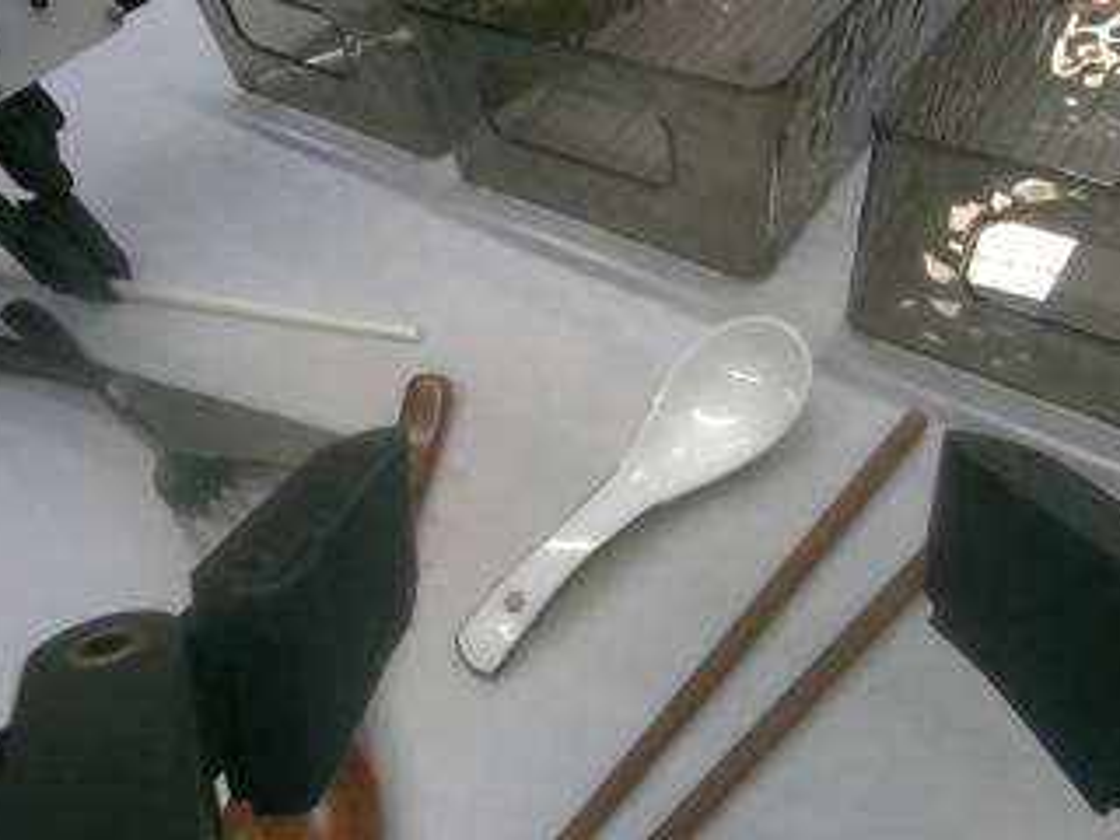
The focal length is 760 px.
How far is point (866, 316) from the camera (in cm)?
25.2
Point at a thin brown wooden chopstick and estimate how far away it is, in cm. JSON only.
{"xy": [866, 481], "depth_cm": 22.3}
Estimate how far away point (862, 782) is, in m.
0.179
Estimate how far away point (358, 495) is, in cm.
7.9
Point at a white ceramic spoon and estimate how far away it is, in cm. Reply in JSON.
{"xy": [733, 393], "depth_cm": 24.8}
